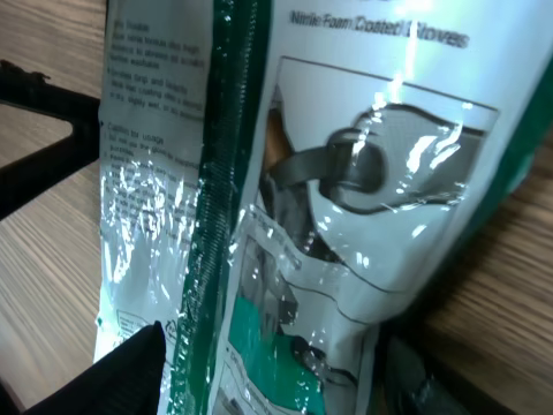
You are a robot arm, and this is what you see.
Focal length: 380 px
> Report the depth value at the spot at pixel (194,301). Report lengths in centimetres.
12.6cm
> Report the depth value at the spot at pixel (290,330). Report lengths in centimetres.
9.6cm
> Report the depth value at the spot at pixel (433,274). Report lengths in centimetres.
7.9cm
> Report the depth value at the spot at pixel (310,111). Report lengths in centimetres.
8.3cm
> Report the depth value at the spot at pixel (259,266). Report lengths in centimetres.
10.1cm
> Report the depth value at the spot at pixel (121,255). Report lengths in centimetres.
14.6cm
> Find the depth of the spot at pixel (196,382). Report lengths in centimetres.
13.3cm
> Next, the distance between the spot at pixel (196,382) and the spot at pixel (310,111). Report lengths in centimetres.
10.4cm
